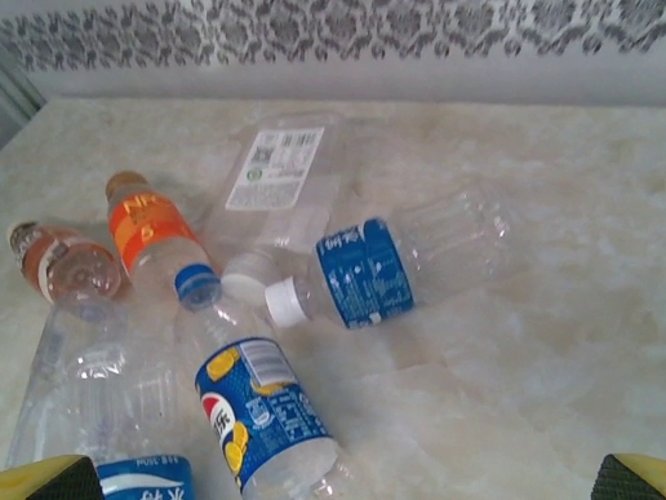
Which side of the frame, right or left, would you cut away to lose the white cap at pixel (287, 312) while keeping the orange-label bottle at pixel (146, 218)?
right
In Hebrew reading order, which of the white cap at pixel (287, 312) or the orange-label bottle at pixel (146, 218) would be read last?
the orange-label bottle
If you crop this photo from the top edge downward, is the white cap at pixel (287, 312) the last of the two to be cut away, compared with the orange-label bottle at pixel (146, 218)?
yes
